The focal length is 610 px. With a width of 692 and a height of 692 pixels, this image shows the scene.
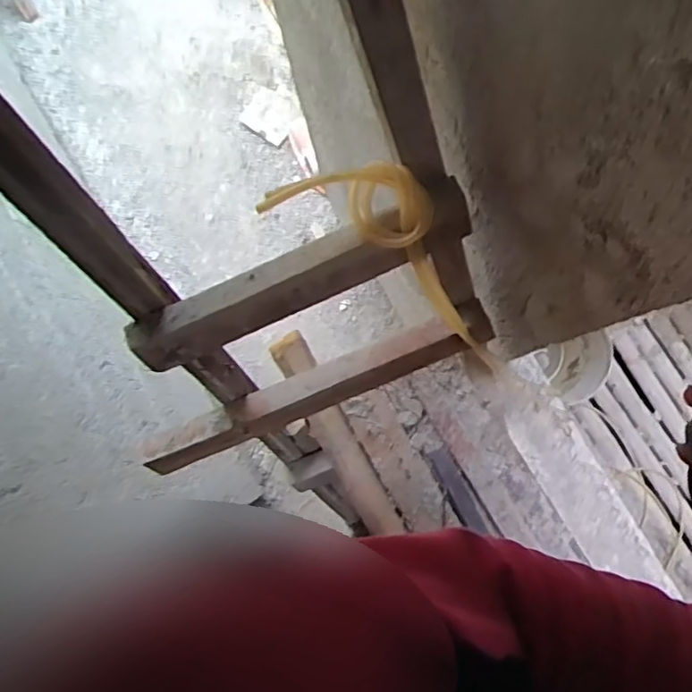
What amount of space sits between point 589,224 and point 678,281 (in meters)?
0.089

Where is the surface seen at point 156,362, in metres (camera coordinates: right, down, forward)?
(-0.188, 0.016, 0.604)

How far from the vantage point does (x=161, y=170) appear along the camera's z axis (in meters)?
2.196

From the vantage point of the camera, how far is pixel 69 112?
2.304 m

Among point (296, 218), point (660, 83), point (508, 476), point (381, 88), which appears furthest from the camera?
point (296, 218)

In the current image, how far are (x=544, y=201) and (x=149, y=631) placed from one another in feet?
2.040

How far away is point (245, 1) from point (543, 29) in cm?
239.2

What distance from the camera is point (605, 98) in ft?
1.202

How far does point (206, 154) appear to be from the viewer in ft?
7.436

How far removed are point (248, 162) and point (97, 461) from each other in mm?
1509

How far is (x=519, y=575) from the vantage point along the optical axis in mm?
356

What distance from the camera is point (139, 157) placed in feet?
7.241

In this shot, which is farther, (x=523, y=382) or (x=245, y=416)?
(x=523, y=382)

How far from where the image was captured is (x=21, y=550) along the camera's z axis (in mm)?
863

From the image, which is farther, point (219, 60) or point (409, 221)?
point (219, 60)

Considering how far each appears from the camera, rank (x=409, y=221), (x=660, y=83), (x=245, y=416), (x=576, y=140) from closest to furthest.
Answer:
(x=660, y=83) → (x=576, y=140) → (x=409, y=221) → (x=245, y=416)

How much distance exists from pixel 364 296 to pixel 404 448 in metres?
1.246

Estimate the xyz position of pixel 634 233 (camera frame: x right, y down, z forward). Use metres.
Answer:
(0.201, -0.078, 0.423)

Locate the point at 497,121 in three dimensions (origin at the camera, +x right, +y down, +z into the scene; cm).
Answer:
(13.0, -19.2, 51.9)

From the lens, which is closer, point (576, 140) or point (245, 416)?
point (576, 140)

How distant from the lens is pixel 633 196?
0.396 metres

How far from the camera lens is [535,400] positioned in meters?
1.413

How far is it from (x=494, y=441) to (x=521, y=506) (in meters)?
0.102
